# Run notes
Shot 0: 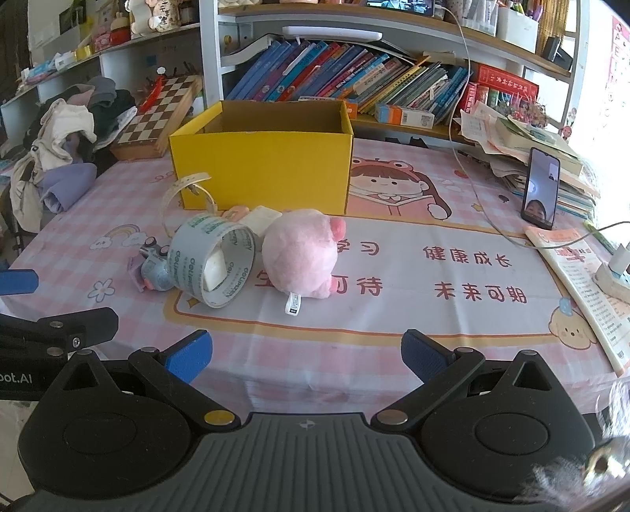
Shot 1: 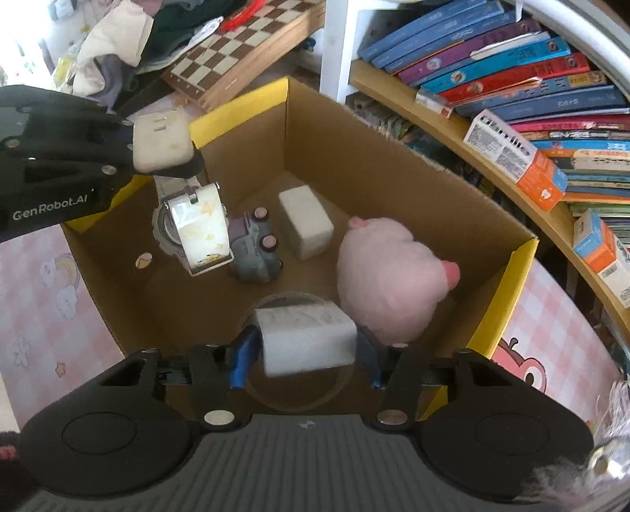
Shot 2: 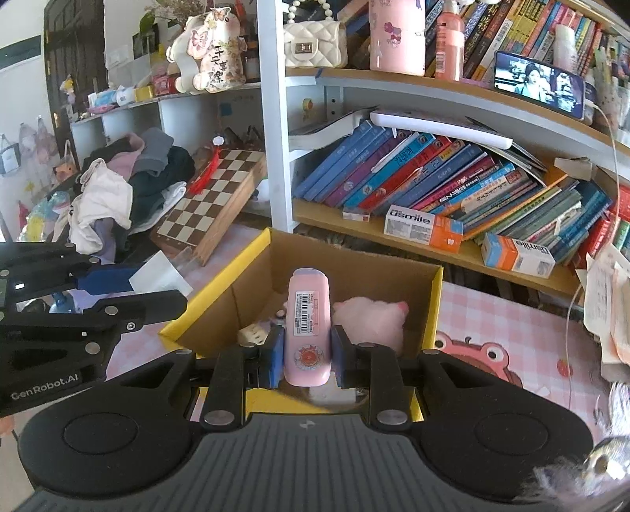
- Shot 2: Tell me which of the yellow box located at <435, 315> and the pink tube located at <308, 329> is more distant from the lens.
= yellow box
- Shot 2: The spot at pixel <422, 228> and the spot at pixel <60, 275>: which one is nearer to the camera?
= spot at pixel <60, 275>
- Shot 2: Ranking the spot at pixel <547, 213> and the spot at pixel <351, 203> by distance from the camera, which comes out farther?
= spot at pixel <351, 203>
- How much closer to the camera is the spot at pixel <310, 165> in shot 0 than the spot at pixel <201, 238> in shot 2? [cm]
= 15.1
